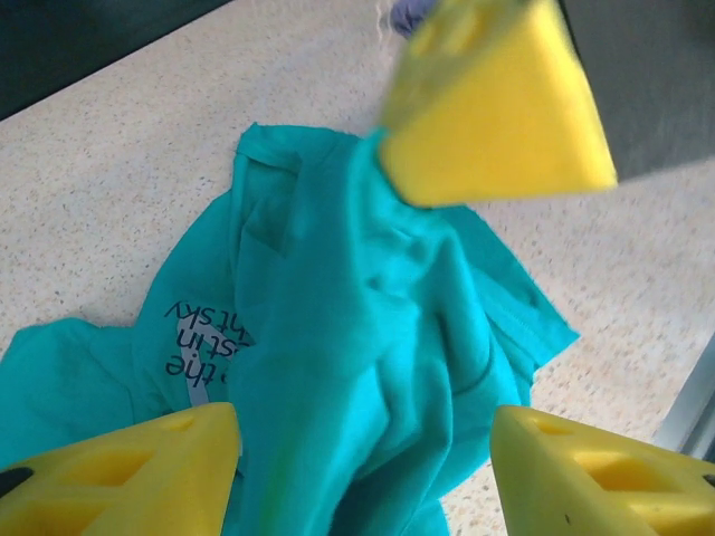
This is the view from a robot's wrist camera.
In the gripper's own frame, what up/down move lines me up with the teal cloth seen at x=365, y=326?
Up by 0.9 in
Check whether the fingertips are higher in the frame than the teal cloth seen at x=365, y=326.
No
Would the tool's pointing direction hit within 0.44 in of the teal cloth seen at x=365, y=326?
No
